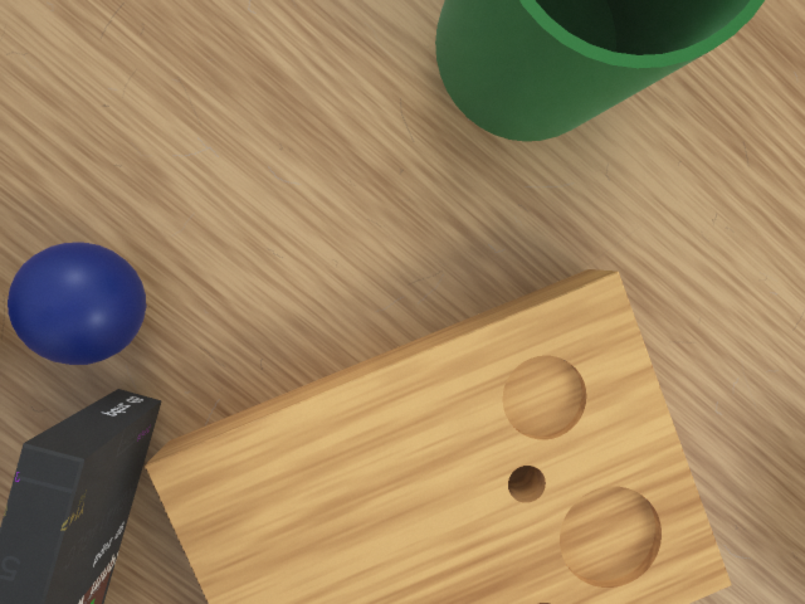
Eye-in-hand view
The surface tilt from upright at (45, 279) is 64°.
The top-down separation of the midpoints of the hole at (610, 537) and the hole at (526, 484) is 3.8 centimeters.
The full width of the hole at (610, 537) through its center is 3.9 centimeters.
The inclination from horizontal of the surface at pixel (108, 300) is 49°.
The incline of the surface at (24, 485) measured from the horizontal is 0°.
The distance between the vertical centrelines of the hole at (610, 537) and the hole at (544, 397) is 5.9 centimeters.
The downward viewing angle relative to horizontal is 84°.
